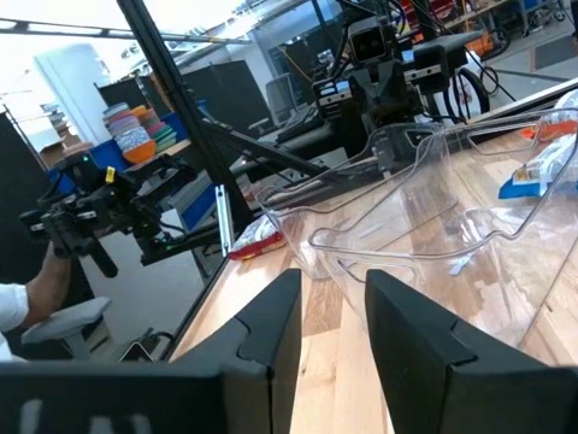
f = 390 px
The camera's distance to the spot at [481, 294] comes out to 0.35 meters.
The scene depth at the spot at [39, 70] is 4.13 meters.
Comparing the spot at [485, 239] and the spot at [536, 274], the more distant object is the spot at [485, 239].
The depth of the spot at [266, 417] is 0.06 meters.
